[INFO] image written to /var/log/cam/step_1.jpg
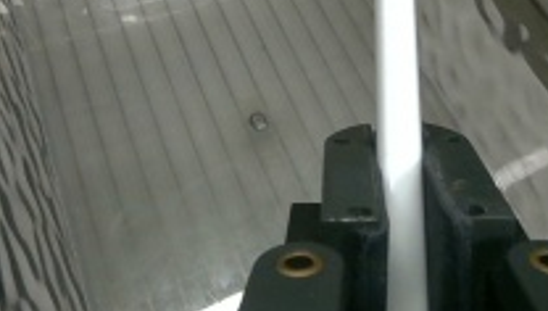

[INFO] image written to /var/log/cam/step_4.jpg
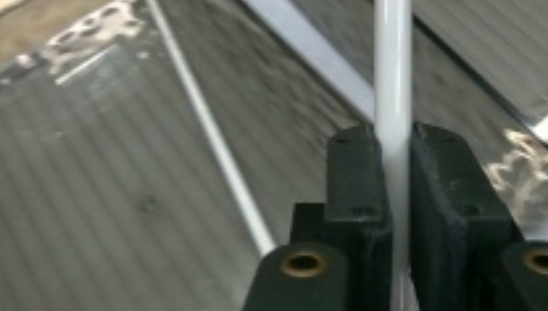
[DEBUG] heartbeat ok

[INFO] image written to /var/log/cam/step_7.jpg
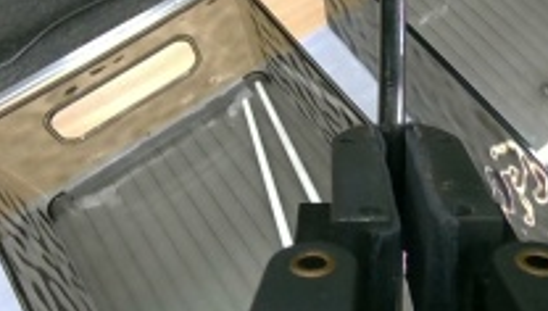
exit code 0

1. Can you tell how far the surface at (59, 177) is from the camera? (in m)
Approximately 0.333 m
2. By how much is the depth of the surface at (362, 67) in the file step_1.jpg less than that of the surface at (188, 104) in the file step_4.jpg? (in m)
0.060 m
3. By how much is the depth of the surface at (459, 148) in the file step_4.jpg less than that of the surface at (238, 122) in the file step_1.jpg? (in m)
0.132 m
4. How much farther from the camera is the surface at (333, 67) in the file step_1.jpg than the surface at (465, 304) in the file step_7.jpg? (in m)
0.160 m
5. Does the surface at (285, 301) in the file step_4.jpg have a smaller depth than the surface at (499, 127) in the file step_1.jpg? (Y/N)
Y
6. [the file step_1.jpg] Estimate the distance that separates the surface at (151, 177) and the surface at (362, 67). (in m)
Approximately 0.094 m
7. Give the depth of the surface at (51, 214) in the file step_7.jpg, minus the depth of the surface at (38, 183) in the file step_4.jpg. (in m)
0.048 m
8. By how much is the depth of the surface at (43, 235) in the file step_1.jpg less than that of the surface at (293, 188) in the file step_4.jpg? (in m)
0.091 m
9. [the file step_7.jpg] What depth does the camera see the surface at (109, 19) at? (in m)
Approximately 1.337 m
